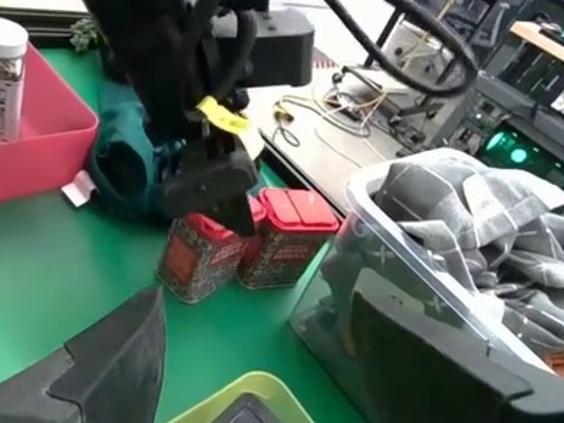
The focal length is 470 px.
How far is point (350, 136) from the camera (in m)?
2.733
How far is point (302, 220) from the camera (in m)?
0.379
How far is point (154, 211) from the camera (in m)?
0.425
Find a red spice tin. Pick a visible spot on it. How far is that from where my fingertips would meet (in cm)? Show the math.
Where the fingertips would meet: at (265, 306), depth ≈ 10.9 cm
Red spice tin: at (297, 225), depth ≈ 37.5 cm
Forward = object depth − fingertip depth = 37.5 − 10.9 = 26.6 cm
Right of the fingertips ≈ 5.2 cm
Down from the fingertips ≈ -2.0 cm
Straight-line distance = √(forward² + right² + down²) = √(26.6² + 5.2² + (-2.0)²) = 27.2 cm
